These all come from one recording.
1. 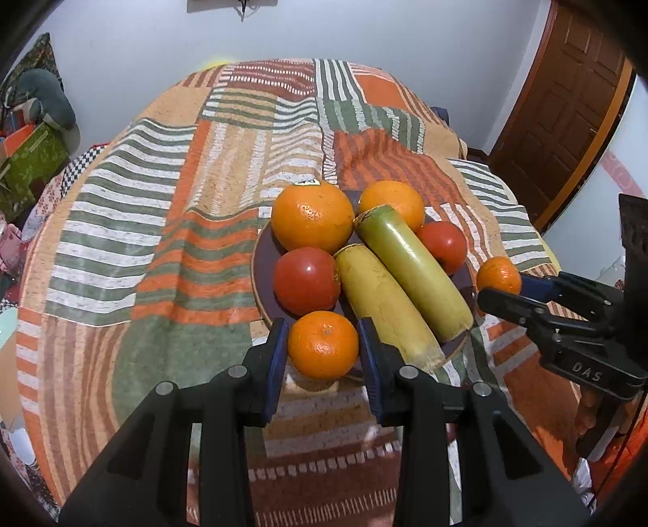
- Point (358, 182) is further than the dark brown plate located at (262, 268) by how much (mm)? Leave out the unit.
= 96
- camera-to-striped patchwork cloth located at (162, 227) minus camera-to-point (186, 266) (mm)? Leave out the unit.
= 30
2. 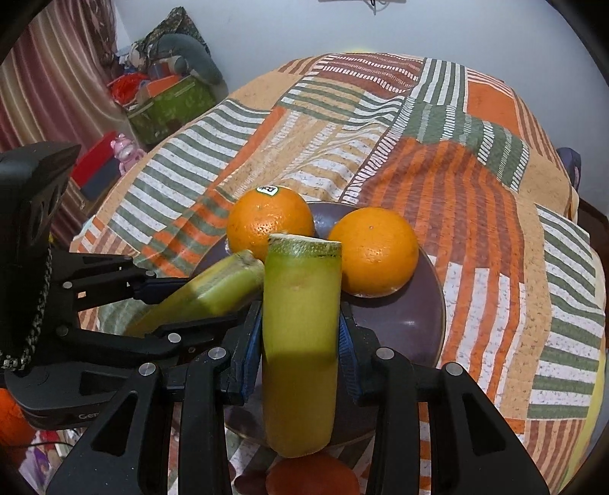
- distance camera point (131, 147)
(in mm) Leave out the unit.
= 664
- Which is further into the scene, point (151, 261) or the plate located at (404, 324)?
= point (151, 261)
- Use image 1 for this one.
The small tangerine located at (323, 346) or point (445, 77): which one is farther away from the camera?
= point (445, 77)
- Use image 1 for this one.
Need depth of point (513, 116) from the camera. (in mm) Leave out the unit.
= 1313
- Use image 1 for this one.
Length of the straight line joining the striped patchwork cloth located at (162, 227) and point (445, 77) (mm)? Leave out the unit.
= 1737
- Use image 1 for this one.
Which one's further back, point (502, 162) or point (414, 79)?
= point (502, 162)
